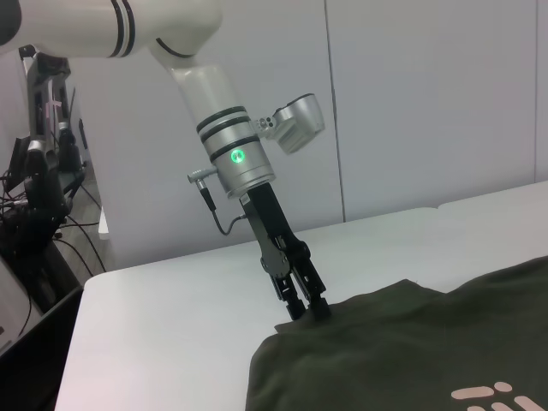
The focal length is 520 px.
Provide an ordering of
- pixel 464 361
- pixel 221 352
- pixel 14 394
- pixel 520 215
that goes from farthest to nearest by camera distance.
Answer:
pixel 520 215 > pixel 14 394 > pixel 221 352 > pixel 464 361

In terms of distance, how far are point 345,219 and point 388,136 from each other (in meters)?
0.17

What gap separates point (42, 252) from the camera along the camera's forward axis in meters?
1.68

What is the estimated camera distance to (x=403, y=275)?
68.2cm

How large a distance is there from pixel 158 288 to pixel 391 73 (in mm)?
518

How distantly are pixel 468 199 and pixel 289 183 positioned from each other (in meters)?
0.33

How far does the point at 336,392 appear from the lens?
0.45 metres

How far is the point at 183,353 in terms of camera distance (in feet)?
1.87

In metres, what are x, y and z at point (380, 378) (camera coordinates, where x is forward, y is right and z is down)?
(0.465, 0.090, 0.151)

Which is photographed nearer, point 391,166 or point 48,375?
point 48,375

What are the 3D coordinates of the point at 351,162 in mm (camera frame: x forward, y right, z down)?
(913, 128, -80)

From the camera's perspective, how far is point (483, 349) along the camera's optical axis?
1.609ft

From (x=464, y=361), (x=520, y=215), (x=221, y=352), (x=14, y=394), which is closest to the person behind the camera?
(x=464, y=361)

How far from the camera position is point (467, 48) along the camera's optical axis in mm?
898

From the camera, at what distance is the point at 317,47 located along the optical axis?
842 millimetres

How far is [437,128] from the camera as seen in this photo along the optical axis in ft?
3.05

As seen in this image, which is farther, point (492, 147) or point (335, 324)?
point (492, 147)

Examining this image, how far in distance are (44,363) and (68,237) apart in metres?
1.62

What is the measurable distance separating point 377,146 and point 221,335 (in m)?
0.47

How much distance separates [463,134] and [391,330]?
0.53 m

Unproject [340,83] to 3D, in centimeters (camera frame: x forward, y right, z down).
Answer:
(86.8, 10.2, -20.8)

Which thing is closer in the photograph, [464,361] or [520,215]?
[464,361]

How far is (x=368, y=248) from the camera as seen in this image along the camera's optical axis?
785mm
